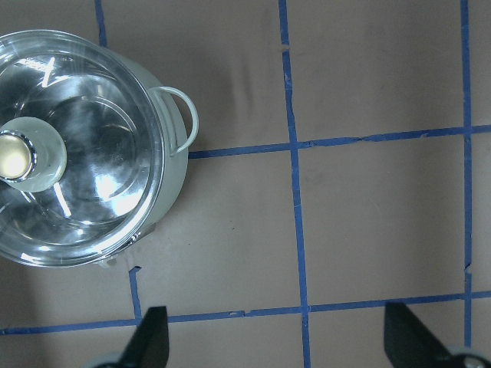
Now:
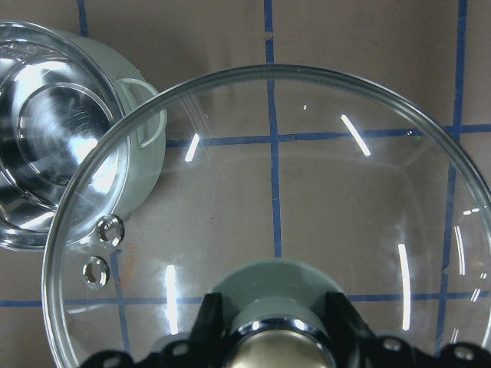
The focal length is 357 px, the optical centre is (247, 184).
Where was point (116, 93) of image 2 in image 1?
[149, 100]
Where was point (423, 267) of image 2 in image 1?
[445, 267]
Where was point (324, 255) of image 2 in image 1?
[347, 261]
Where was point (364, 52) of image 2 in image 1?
[376, 60]
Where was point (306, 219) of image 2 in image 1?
[328, 225]
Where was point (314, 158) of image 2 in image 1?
[334, 163]
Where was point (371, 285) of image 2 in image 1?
[396, 289]
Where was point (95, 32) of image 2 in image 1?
[115, 49]
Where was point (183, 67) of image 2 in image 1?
[203, 79]
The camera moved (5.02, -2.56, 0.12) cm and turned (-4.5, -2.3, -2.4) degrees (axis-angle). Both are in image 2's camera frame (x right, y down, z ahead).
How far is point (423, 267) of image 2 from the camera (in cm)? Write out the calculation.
Match in image 1: (445, 267)
Lens distortion: small
Without the rotation = (445, 267) rotated by (4.5, 2.3, 2.4) degrees = (458, 248)
Shift in x = 458 − 423 = 35 px
Pixels from centre = 458 − 247 = 211 px
Depth = (focal length × move right − pixels from centre × move ahead) / shift = (357 × 5.02 − 211 × 0.12) / 35 = (1792.14 − 25.32) / 35 = 1766.82 / 35 = 50.5 cm
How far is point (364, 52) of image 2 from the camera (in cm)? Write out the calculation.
Match in image 1: (376, 60)
Lens distortion: small
Without the rotation = (376, 60) rotated by (4.5, 2.3, 2.4) degrees = (403, 31)
Shift in x = 403 − 364 = 39 px
Pixels from centre = 403 − 247 = 156 px
Depth = (focal length × move right − pixels from centre × move ahead) / shift = (357 × 5.02 − 156 × 0.12) / 39 = (1792.14 − 18.72) / 39 = 1773.42 / 39 = 45.5 cm
